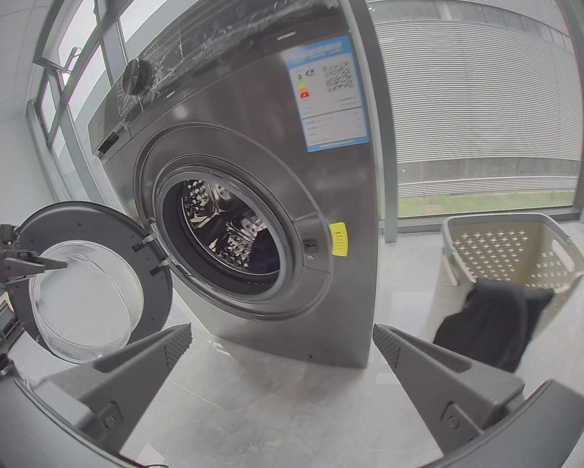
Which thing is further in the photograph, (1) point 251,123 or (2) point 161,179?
(2) point 161,179

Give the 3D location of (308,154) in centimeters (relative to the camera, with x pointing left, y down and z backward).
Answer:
(-2.0, -9.0, -21.2)

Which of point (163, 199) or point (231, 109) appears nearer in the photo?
point (231, 109)

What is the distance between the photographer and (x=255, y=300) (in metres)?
0.427

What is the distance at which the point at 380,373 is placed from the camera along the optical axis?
47.3 centimetres

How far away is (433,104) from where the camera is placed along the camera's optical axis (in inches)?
26.15

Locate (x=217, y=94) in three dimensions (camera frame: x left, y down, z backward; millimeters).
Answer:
(88, -170, -193)

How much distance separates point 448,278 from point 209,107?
55.9 cm

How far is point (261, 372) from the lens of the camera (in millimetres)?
559

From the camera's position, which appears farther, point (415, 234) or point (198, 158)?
point (415, 234)

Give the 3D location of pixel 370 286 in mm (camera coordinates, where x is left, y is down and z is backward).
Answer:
(-126, 83, -298)

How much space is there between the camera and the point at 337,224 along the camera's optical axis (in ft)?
0.829

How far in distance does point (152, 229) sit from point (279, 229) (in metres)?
0.352

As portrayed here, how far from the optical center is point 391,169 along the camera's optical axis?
29.83 inches

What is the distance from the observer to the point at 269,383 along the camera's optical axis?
520 millimetres

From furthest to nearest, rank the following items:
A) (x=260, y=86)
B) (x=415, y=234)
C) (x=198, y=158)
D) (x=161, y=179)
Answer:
(x=415, y=234), (x=161, y=179), (x=198, y=158), (x=260, y=86)

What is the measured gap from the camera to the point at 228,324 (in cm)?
56.2

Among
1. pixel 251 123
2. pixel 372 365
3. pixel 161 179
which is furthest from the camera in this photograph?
pixel 372 365

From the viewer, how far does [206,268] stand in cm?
48.8

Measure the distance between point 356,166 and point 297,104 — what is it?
0.303 feet

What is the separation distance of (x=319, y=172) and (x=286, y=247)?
0.133 m

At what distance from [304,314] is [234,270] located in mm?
232

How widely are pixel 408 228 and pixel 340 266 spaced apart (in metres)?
0.853
